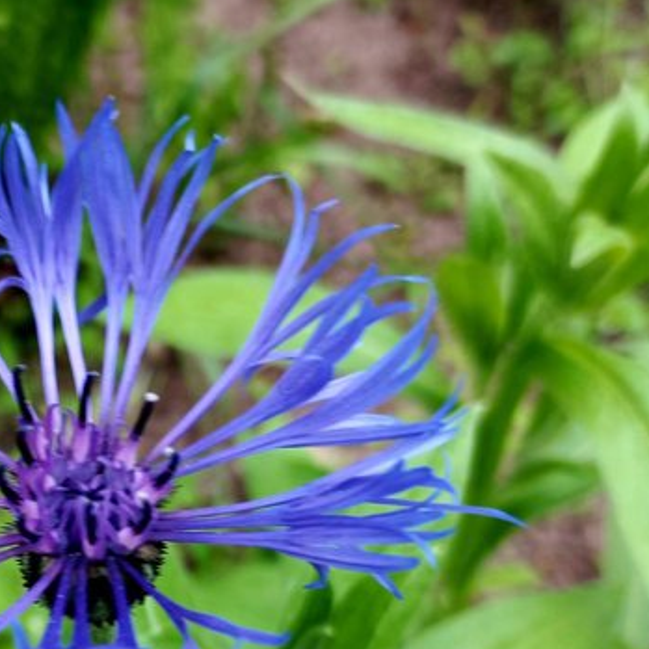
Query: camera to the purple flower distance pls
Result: roughly 150 mm
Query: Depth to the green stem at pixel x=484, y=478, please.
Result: roughly 198 mm
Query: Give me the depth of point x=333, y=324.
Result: roughly 140 mm
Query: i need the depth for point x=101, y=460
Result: roughly 147 mm
